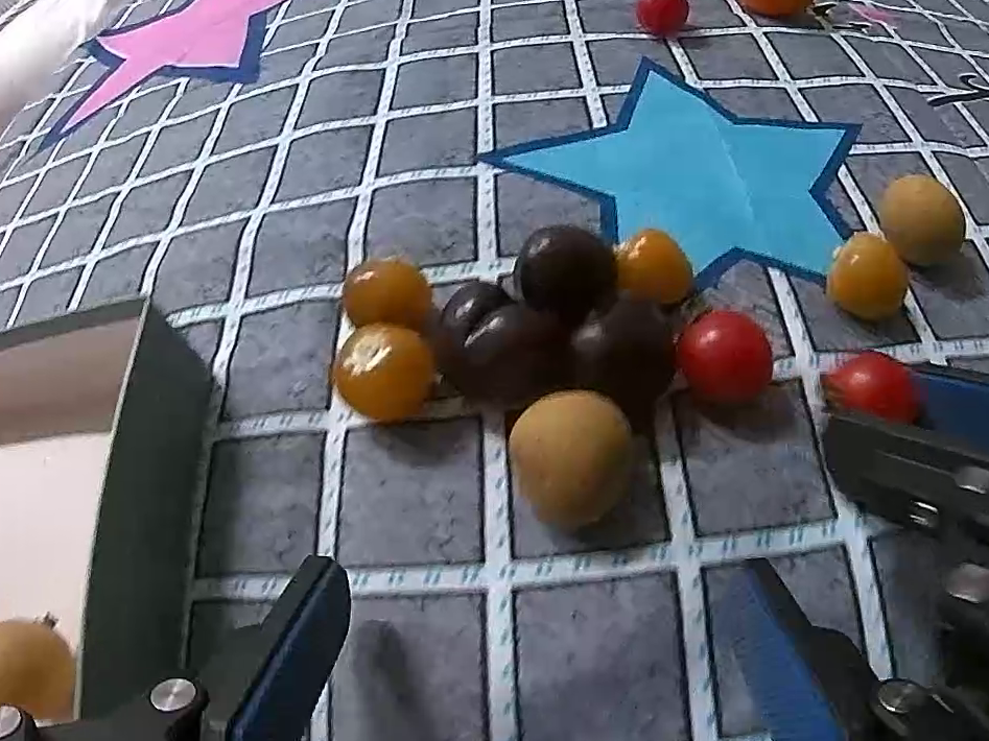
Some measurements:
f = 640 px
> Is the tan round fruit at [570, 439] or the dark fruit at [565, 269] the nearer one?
The tan round fruit
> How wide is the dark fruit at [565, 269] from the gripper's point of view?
23 mm
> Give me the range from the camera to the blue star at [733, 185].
184 mm
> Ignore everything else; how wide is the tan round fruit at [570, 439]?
24 mm
